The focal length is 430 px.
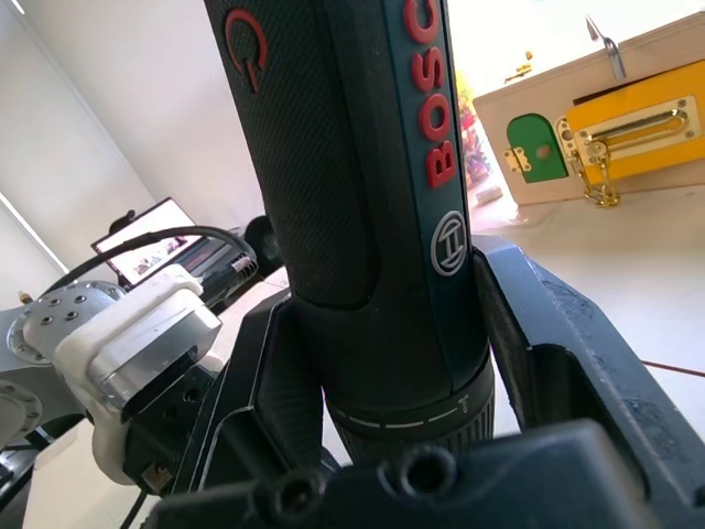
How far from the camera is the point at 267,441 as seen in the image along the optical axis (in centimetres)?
6.3

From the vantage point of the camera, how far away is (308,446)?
0.076 m

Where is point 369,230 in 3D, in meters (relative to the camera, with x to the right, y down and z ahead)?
(0.002, -0.004, 0.062)

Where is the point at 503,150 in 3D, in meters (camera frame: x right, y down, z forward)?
(0.132, -0.098, 0.379)

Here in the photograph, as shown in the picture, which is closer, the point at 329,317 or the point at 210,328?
the point at 329,317

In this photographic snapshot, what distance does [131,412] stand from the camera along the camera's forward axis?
15.7cm

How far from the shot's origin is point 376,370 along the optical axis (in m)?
0.074

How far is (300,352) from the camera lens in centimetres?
8.1

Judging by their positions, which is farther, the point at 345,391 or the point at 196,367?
the point at 196,367

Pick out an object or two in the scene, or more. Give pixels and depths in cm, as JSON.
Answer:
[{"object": "electric screwdriver", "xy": [364, 187], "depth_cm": 6.0}]

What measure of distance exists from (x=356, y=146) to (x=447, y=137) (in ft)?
0.051

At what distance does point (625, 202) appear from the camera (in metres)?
0.326

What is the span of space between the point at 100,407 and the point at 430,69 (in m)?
0.141

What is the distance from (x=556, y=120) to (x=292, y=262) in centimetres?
32.9

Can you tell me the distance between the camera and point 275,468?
6.5 centimetres

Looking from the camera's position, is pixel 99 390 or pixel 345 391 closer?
pixel 345 391

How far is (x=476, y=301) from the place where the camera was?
3.06 inches

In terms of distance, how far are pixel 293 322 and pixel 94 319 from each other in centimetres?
8.1
